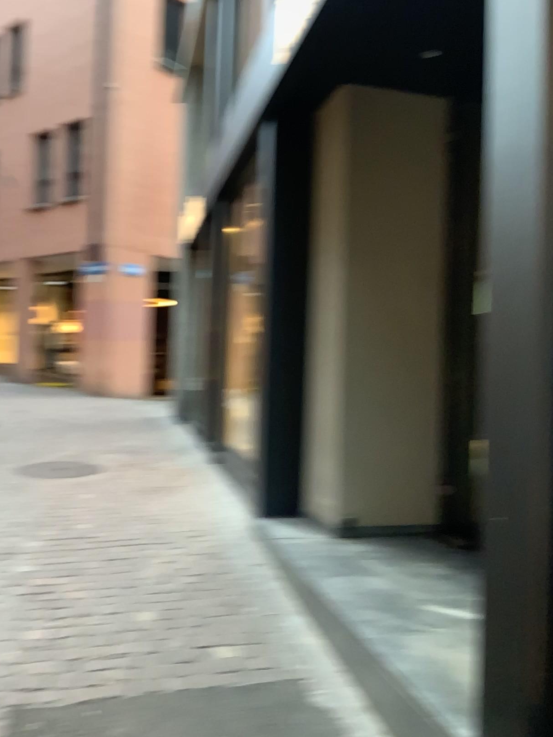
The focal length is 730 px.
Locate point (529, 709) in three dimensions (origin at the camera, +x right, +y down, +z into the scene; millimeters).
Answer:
(569, 766, 1671)

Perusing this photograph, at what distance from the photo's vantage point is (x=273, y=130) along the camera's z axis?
4588 mm

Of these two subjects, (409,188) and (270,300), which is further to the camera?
(270,300)

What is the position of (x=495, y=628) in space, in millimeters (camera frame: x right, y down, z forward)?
(514, 609, 1741)

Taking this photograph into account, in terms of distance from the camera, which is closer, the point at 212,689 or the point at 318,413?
the point at 212,689

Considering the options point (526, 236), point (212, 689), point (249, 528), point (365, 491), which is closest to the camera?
point (526, 236)

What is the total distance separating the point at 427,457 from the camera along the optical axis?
4316 mm

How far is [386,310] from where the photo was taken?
4.27 metres

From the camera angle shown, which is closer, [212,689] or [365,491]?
[212,689]

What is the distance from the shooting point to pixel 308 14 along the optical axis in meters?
3.41

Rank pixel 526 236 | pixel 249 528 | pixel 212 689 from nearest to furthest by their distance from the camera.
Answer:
pixel 526 236, pixel 212 689, pixel 249 528

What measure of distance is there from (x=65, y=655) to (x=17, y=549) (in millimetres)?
1375

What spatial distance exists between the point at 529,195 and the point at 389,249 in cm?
263

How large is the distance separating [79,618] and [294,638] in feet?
3.07

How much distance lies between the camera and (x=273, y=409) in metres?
4.66

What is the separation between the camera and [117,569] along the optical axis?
380 cm

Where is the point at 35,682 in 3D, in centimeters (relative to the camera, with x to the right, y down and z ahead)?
(-85, 111, 262)

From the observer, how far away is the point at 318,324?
4279mm

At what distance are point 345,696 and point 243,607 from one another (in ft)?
2.98

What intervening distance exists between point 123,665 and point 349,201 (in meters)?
2.71

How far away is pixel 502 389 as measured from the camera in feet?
5.52

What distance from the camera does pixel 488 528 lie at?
5.72ft

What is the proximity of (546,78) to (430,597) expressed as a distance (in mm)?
2071
